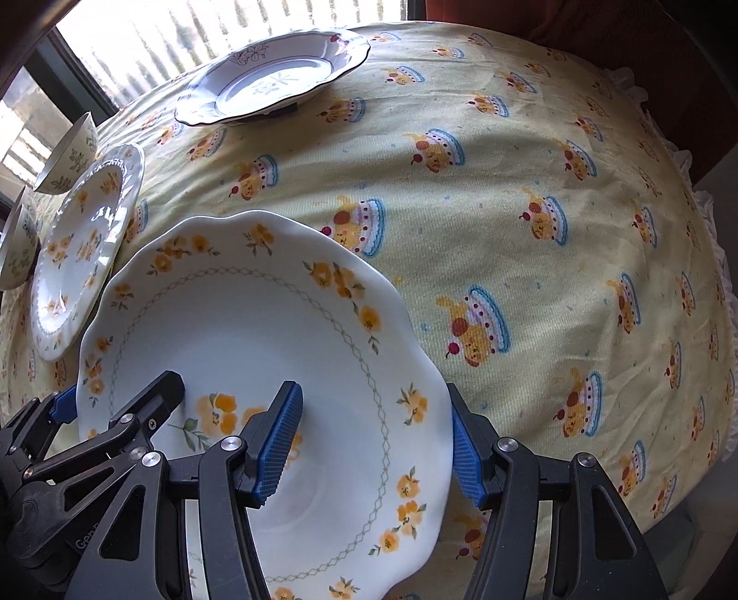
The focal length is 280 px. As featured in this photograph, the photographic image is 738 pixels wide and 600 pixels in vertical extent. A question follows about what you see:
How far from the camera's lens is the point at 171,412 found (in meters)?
0.115

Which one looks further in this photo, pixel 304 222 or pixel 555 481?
pixel 304 222

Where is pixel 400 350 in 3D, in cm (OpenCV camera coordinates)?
(1.2, 1.2, 10.1)

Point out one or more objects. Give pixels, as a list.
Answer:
- purple-rimmed plate [277,76]

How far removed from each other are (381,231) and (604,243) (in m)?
0.155

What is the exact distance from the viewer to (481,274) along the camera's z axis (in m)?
0.141

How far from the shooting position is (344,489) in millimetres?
106

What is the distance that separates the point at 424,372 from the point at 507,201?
0.123 metres

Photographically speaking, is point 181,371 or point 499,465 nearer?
point 499,465

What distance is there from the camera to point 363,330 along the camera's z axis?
0.111 m

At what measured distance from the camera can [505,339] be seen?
133 millimetres

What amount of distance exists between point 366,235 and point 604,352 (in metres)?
0.158

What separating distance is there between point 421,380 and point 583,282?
12.7 centimetres

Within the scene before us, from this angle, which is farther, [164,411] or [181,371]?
[181,371]

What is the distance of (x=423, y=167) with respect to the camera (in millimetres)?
155

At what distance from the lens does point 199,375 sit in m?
0.129

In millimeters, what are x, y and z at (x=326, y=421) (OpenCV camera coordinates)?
(-17, 46, 118)

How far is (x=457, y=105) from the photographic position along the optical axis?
0.170 meters
